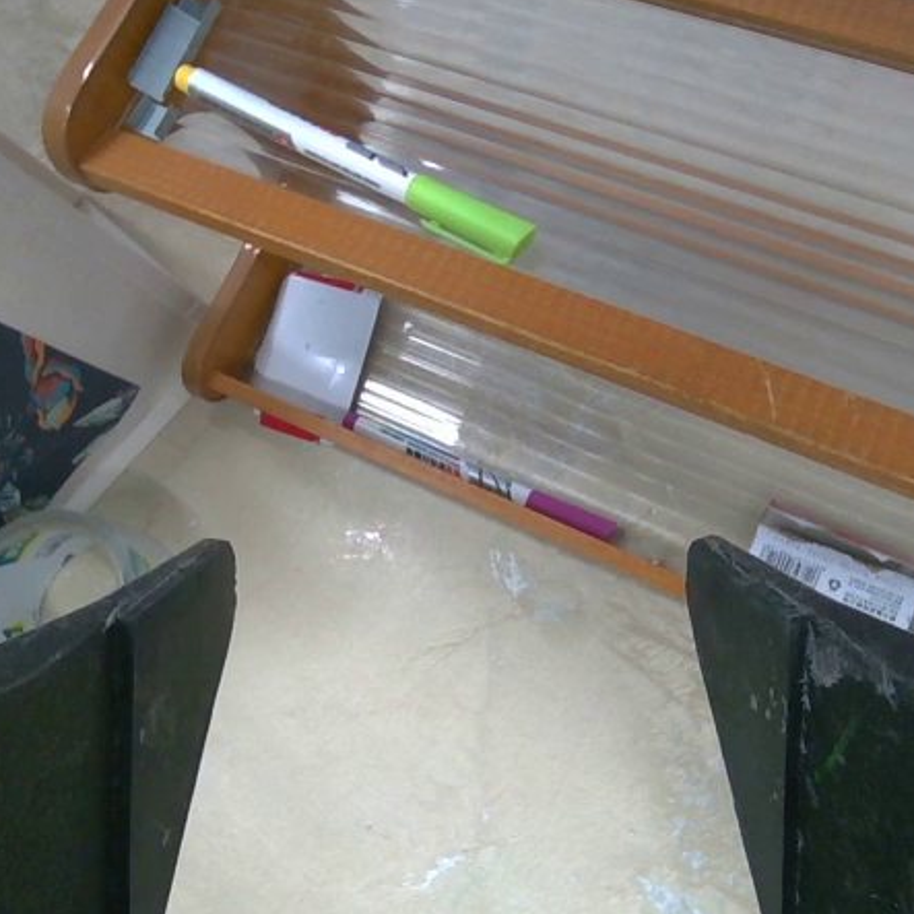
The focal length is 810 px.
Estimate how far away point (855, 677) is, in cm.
8.5
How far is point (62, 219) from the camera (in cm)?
32.5
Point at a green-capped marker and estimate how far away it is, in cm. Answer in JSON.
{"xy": [393, 178], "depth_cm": 25.2}
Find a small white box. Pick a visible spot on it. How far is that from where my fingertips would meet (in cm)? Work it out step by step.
Where the fingertips would meet: at (459, 552), depth ≈ 15.0 cm
Small white box: at (318, 341), depth ≈ 40.9 cm
Forward = object depth − fingertip depth = 40.9 − 15.0 = 25.9 cm
Right of the fingertips ≈ -7.3 cm
Down from the fingertips ≈ -7.9 cm
Total distance = √(forward² + right² + down²) = √(25.9² + (-7.3)² + (-7.9)²) = 28.0 cm
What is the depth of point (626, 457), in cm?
38.5
